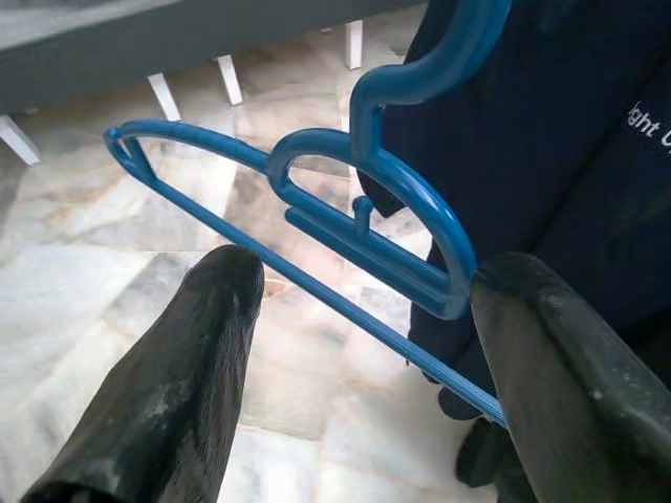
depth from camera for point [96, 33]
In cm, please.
87.9
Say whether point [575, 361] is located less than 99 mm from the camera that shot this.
Yes.
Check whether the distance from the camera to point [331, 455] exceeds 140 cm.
No.
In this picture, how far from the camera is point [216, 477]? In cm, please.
7.1
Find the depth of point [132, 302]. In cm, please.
93.0
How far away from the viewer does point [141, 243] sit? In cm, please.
101.0
